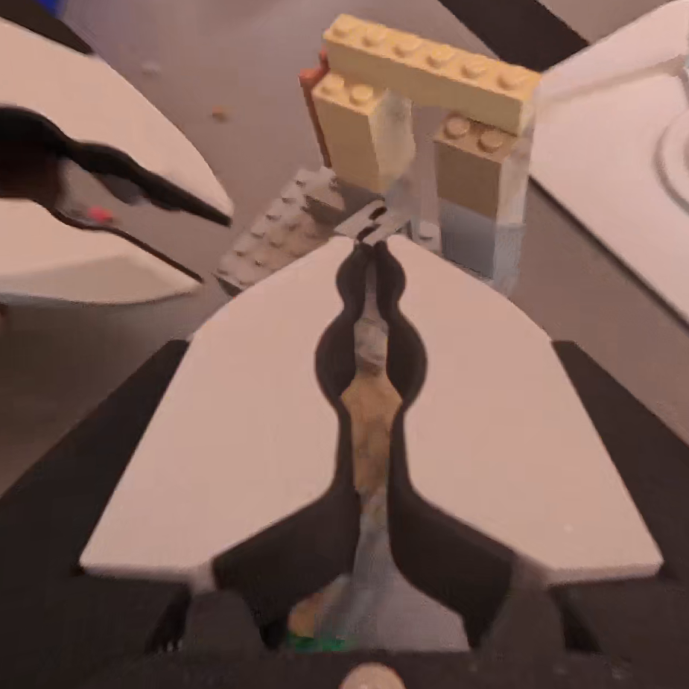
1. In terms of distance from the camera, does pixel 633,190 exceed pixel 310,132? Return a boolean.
false
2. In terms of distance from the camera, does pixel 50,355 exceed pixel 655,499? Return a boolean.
true
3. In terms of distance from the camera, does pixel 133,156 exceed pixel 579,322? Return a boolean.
false
